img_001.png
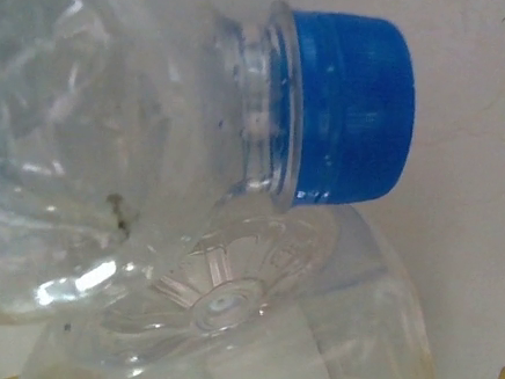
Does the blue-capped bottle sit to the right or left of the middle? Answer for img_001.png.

left

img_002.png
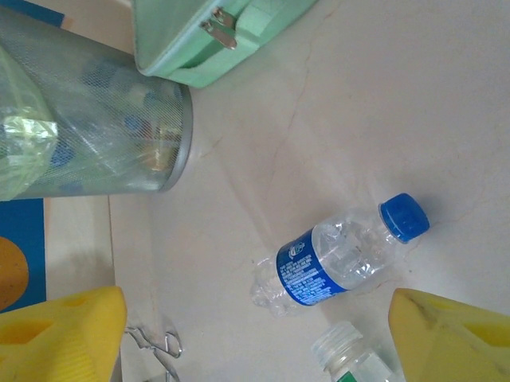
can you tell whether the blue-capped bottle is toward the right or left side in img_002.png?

right

